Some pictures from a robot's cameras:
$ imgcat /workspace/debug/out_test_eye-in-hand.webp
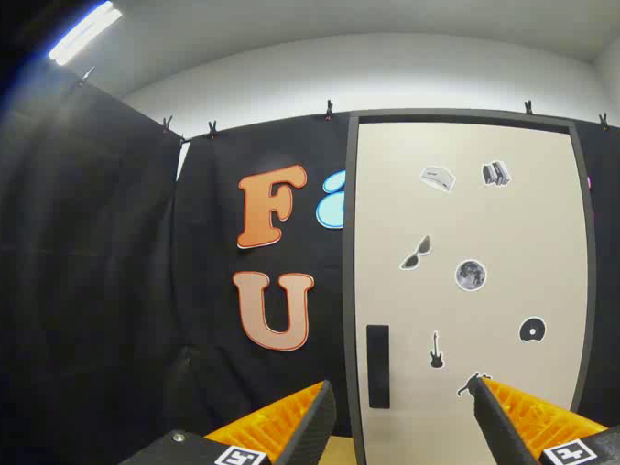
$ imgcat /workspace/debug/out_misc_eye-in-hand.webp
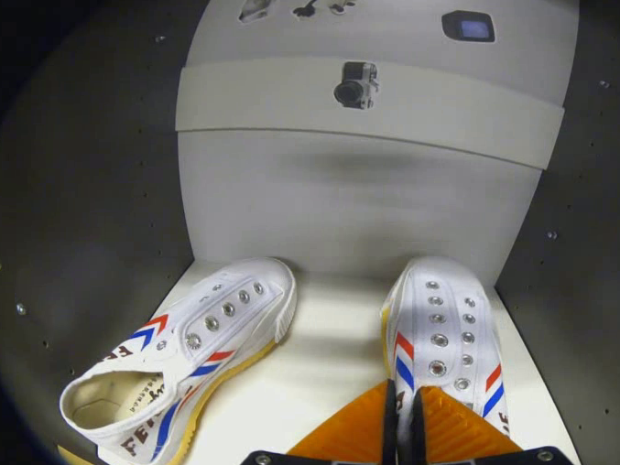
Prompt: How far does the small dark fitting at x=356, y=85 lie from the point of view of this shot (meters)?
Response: 0.21 meters from the camera.

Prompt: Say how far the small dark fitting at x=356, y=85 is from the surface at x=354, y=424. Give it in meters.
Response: Around 0.25 meters.

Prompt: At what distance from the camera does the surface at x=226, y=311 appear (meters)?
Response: Approximately 0.19 meters.

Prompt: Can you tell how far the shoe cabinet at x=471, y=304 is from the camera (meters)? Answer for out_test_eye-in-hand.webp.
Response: Somewhere near 0.34 meters.

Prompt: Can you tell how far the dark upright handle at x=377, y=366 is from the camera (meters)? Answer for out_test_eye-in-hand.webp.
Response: That's 0.35 meters.

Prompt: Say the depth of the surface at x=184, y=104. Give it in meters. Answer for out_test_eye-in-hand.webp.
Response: Close to 1.63 meters.

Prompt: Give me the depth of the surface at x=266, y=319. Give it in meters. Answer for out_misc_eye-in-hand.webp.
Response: The surface at x=266, y=319 sits about 0.20 meters away.

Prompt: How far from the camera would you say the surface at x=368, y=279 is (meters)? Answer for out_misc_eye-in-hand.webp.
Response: Approximately 0.30 meters.

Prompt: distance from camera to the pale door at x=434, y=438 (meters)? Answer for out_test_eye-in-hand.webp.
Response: 0.32 meters.

